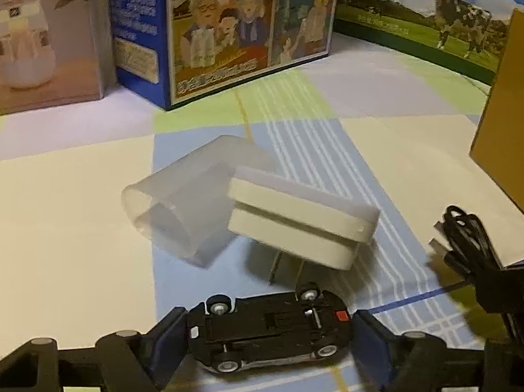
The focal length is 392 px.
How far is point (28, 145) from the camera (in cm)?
25.2
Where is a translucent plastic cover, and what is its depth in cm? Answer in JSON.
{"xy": [178, 211], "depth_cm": 17.4}
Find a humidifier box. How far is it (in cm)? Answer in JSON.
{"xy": [27, 11], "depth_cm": 23.0}
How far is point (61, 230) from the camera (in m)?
0.196
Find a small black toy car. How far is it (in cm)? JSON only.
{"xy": [267, 330], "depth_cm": 13.8}
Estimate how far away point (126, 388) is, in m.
0.071
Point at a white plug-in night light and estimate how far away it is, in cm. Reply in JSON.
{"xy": [301, 225], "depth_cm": 14.8}
